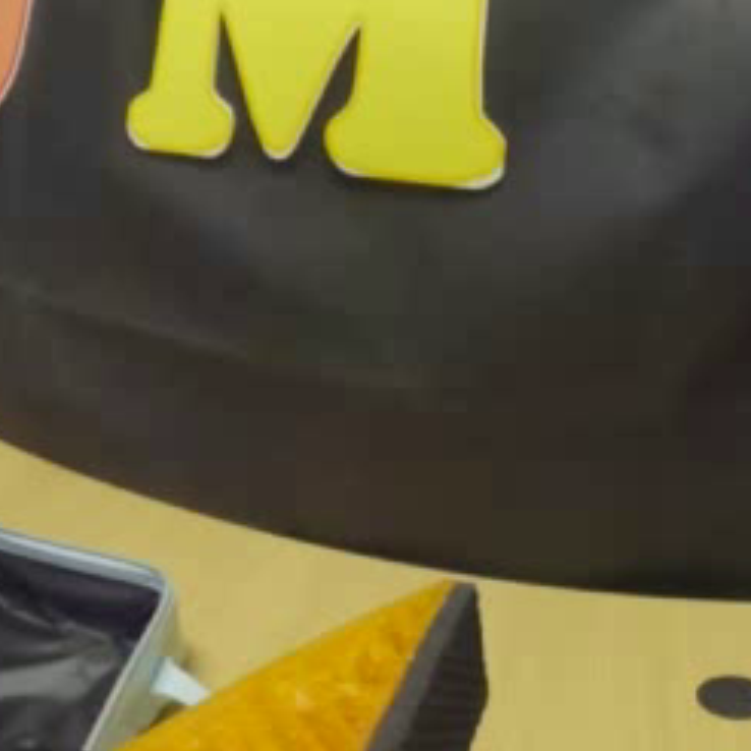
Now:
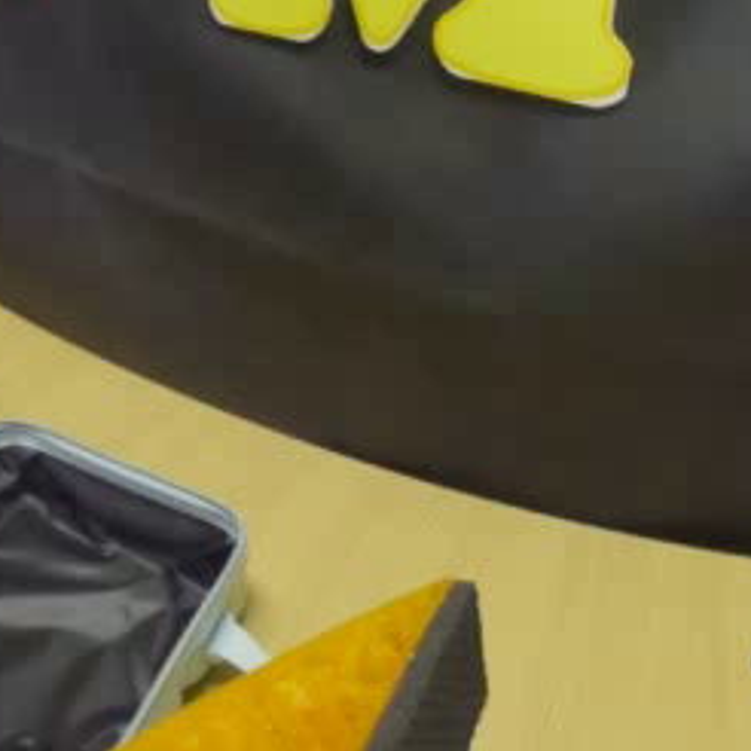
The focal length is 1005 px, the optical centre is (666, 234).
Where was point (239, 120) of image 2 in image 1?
[165, 235]
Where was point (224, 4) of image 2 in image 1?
[140, 129]
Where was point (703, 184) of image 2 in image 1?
[583, 250]
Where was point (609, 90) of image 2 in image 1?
[486, 171]
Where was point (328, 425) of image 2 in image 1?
[283, 513]
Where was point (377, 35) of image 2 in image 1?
[276, 144]
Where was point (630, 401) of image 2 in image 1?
[558, 461]
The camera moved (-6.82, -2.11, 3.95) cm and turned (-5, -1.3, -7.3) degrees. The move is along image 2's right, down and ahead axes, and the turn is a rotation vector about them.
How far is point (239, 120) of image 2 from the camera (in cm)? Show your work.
Match in image 1: (165, 235)
Lens distortion: too large to triangulate
Depth ≈ 82.4 cm
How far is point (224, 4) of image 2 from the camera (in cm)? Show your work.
Match in image 1: (140, 129)
Lens distortion: too large to triangulate
Depth ≈ 79.3 cm
